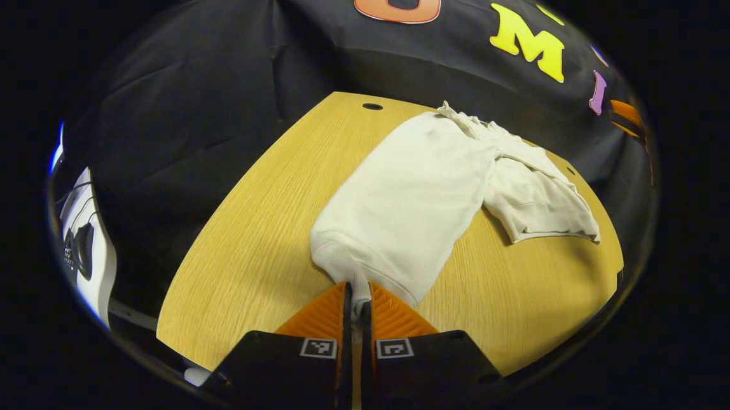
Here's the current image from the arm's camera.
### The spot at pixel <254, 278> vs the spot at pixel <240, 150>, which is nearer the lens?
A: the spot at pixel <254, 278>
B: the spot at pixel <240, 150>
A

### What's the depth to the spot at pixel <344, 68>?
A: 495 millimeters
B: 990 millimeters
A

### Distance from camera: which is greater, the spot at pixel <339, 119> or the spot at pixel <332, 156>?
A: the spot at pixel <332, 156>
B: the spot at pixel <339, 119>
B

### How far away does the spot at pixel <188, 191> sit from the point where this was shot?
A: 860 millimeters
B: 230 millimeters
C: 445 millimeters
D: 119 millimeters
C

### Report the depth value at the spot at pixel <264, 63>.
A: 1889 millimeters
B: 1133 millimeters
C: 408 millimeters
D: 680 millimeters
C

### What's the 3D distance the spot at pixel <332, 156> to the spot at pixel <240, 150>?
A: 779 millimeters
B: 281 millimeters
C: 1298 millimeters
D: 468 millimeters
D

